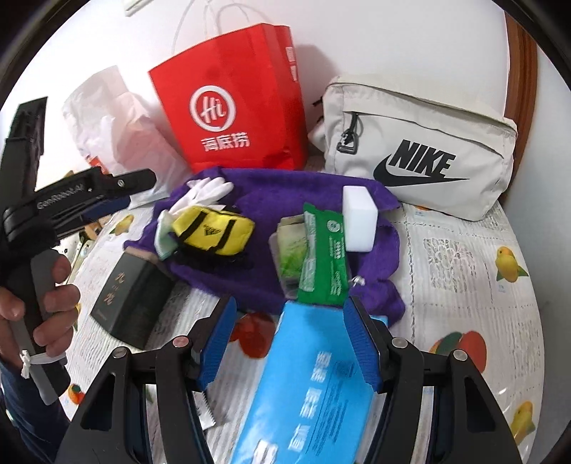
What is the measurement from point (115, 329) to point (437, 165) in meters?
0.457

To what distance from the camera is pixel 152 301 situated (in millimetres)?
235

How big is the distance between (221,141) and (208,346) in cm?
35.4

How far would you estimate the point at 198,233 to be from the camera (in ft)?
0.905

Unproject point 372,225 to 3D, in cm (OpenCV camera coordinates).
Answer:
(8.4, -1.8, 21.5)

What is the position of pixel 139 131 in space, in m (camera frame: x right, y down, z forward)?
(-0.300, -0.222, 0.319)

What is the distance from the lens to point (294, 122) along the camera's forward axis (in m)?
0.330

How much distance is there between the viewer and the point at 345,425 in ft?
0.355

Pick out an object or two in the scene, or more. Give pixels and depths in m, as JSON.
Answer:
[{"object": "dark green sachet", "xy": [323, 257], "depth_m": 0.230}, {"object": "beige Nike bag", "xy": [421, 150], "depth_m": 0.240}, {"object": "pouch", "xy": [214, 232], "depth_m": 0.287}, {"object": "pale green packet", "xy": [291, 246], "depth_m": 0.248}, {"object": "white sponge block", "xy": [359, 221], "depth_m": 0.220}, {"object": "black box", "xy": [132, 296], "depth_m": 0.206}]

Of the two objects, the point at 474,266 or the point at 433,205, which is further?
the point at 433,205

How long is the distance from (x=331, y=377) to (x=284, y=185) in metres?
0.295

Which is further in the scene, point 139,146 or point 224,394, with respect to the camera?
point 139,146

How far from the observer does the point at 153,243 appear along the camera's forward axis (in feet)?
0.981

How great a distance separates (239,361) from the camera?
205mm

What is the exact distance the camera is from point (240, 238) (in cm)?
27.3

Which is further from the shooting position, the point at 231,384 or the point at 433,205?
the point at 433,205

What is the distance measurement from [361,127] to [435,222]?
17.7 centimetres

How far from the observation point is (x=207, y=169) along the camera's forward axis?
38.9cm
